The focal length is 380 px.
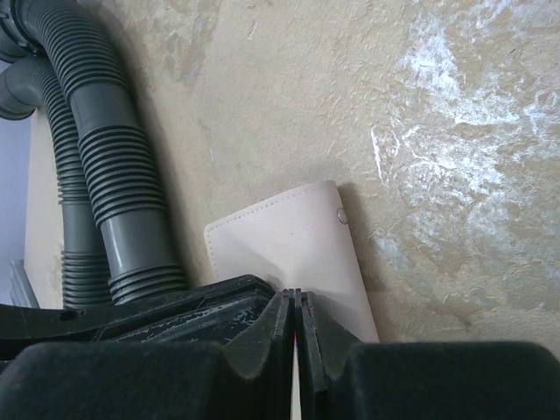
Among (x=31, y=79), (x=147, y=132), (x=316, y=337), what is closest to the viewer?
(x=316, y=337)

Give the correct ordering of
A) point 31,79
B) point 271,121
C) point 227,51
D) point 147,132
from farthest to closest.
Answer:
1. point 31,79
2. point 147,132
3. point 227,51
4. point 271,121

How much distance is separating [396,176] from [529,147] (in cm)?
4.6

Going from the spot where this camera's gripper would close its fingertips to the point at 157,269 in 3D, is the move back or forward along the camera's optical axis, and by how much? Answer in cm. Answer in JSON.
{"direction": "forward", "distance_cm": 9.2}

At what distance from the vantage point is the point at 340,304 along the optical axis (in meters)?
0.147

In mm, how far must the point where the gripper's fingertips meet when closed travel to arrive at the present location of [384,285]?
37

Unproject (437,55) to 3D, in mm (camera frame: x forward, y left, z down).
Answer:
(131, -56, -54)

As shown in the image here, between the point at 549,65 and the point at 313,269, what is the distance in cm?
10.4

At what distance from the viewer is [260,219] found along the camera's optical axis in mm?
164

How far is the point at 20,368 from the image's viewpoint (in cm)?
3.5

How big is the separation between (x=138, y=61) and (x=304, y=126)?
18.6cm

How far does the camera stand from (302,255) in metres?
0.153

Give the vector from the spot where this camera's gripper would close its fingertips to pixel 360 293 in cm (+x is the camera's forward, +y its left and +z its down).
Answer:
(0.1, -2.5, -0.5)

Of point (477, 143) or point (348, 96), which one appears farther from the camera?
point (348, 96)

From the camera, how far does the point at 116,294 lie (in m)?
0.235

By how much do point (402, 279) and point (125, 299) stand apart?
165 millimetres

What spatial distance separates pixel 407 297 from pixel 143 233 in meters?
0.168

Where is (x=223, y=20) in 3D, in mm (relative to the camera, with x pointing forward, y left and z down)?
(218, 32, -108)

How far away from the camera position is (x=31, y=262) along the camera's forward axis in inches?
23.73

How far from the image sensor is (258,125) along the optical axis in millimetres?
201

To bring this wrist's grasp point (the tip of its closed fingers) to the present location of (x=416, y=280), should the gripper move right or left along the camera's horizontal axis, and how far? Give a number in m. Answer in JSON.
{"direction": "right", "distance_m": 0.046}

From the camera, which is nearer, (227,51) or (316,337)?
(316,337)

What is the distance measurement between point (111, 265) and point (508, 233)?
222mm

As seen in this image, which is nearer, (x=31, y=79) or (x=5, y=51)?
(x=31, y=79)

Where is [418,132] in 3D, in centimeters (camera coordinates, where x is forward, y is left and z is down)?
(13.7, -5.1, -2.9)

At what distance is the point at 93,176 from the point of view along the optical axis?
253 mm

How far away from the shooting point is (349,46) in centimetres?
15.7
